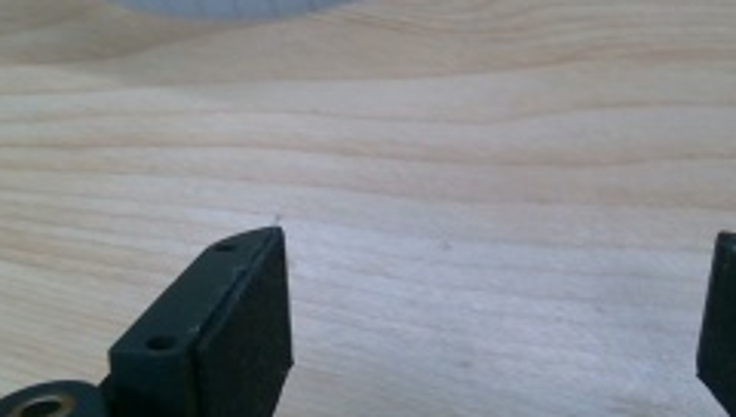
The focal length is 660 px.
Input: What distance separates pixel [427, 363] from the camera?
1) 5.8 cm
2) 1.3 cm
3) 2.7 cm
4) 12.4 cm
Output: 4
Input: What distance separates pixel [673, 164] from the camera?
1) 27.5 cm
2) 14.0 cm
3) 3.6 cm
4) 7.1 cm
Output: 2
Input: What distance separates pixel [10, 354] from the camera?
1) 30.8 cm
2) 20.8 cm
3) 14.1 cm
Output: 3
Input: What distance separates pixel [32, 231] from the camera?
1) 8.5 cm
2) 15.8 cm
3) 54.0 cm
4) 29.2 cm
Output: 2
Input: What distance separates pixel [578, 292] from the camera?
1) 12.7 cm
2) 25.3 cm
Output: 1
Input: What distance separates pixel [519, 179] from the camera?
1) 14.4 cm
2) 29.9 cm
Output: 1
